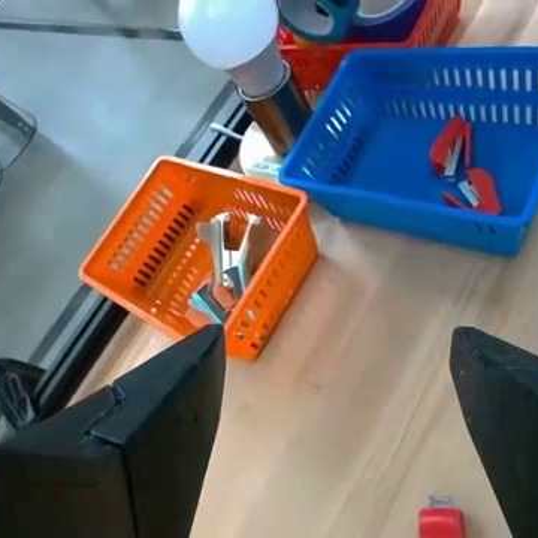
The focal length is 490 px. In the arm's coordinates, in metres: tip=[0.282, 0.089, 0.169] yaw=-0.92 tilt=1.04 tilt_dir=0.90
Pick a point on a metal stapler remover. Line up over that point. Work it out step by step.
Metal stapler remover: pixel (221, 257)
Where the gripper would land: (451, 503)
Gap right in the picture ~ -0.124 m
Gap up in the picture ~ 0.165 m
Picture right, in the arm's axes = (cos(yaw), sin(yaw)) = (cos(-0.92), sin(-0.92)) = (0.606, -0.796)
Picture up, in the arm's axes = (-sin(yaw), cos(yaw)) = (0.796, 0.606)
Move = gap right * picture right + gap up * picture up = -0.124 * (0.606, -0.796) + 0.165 * (0.796, 0.606) = (0.056, 0.199) m
Target = tip + move = (0.282, 0.089) + (0.056, 0.199) = (0.338, 0.288) m
Distance to move = sqrt(0.056**2 + 0.199**2) = 0.207 m
Lined up already (within 0.02 m)? 0.207 >= 0.02, so no
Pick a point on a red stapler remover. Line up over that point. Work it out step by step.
Red stapler remover: pixel (443, 147)
Where the gripper would land: (451, 503)
Gap right in the picture ~ 0.038 m
Gap up in the picture ~ 0.200 m
Picture right, in the arm's axes = (cos(yaw), sin(yaw)) = (cos(-0.92), sin(-0.92)) = (0.606, -0.796)
Picture up, in the arm's axes = (-sin(yaw), cos(yaw)) = (0.796, 0.606)
Move = gap right * picture right + gap up * picture up = 0.038 * (0.606, -0.796) + 0.200 * (0.796, 0.606) = (0.182, 0.091) m
Target = tip + move = (0.282, 0.089) + (0.182, 0.091) = (0.464, 0.180) m
Distance to move = sqrt(0.182**2 + 0.091**2) = 0.203 m
Lined up already (within 0.02 m)? 0.203 >= 0.02, so no
